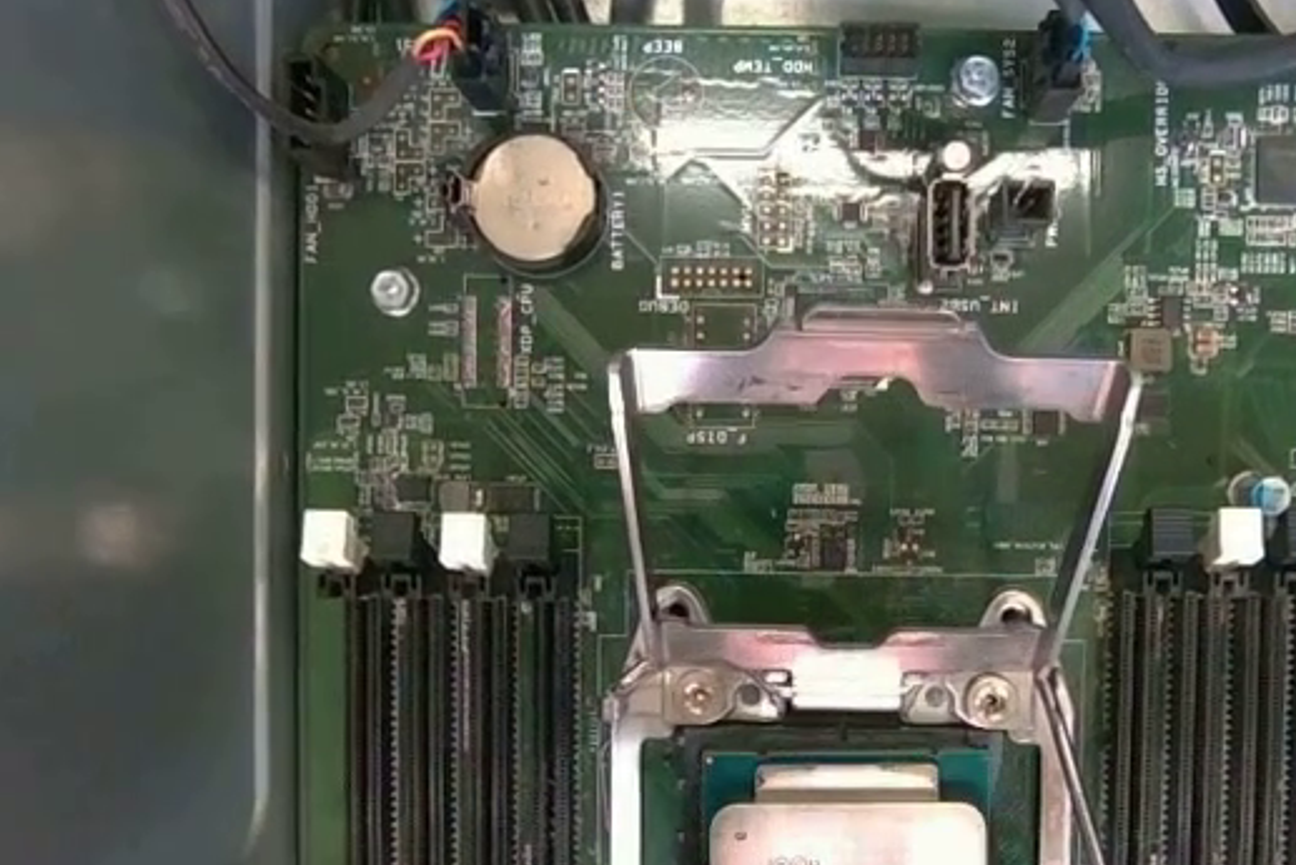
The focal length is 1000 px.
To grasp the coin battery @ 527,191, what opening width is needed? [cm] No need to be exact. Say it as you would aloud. two centimetres
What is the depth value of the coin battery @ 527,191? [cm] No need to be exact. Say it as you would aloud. sixteen centimetres
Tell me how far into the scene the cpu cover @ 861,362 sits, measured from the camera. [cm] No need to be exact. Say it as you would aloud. sixteen centimetres
